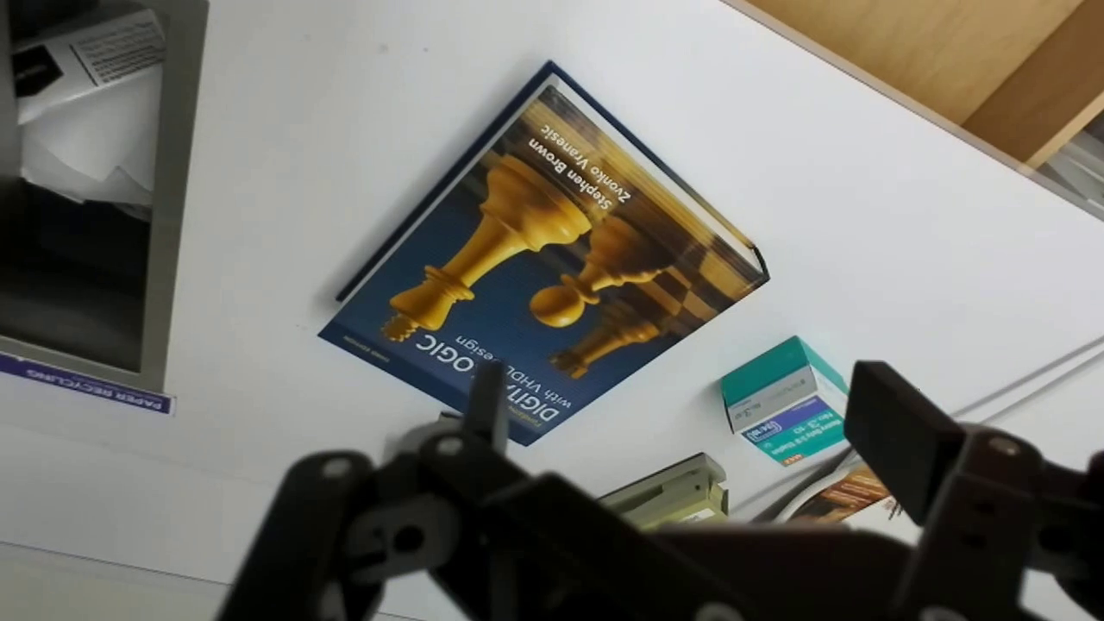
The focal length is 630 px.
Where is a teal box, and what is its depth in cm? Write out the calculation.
Pixel: (783, 391)
Endpoints: (759, 356), (815, 452)
Span in pixels = √((815 - 759)² + (452 - 356)²) = 111 px
Physical span ≈ 8.5 cm
Depth = focal length · physical span / span in pixels = 630 · 8.5 / 111 = 48.2 cm
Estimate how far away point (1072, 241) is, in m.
0.437
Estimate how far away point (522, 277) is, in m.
0.402
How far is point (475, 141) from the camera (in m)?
0.380
